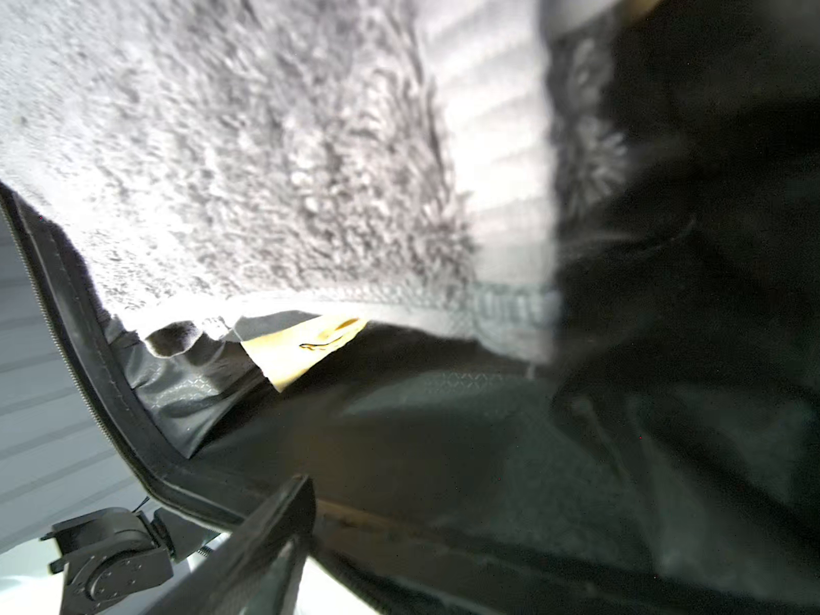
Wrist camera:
(1) distance left right from fingers to the grey towel at pixel column 222, row 149?
Solution: 43 millimetres left.
(2) By how much should the gripper move forward to bring its tips level with the grey towel at pixel column 222, row 149?
Solution: 9 millimetres.
(3) From the camera's perspective on the wrist, up or down to point at the grey towel at pixel column 222, row 149?
Solution: Up.
